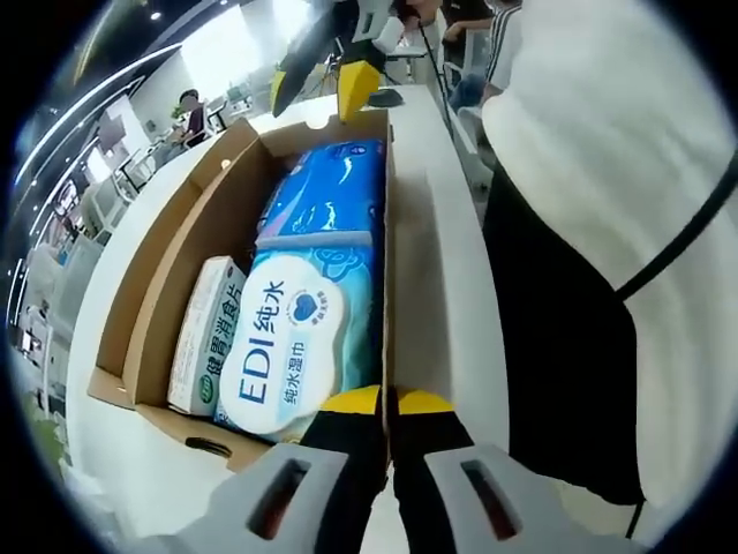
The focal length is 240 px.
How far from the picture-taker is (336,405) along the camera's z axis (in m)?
0.091

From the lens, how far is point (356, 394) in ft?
0.329

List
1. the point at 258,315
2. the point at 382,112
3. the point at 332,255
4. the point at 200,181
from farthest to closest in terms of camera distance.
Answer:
the point at 200,181 → the point at 382,112 → the point at 332,255 → the point at 258,315

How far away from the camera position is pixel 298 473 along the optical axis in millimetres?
51

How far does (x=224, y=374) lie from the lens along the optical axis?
11.6cm

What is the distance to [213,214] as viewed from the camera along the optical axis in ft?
0.560

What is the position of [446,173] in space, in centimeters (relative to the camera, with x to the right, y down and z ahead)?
(8.1, -13.5, 27.8)

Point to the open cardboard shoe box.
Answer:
(150,312)

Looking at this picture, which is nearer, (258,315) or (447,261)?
(258,315)

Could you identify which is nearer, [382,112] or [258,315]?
[258,315]

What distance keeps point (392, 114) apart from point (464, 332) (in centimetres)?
43.4

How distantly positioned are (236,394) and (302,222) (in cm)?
12.7

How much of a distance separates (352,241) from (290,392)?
0.104m

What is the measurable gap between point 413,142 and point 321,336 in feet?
1.066

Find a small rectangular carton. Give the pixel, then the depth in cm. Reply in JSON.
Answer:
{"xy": [208, 335], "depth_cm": 13.0}

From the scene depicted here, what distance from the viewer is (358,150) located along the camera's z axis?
0.704 feet

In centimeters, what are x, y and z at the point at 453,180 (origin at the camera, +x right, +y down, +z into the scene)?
(8.7, -12.2, 26.9)

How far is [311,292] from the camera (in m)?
0.139

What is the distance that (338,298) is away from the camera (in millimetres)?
136
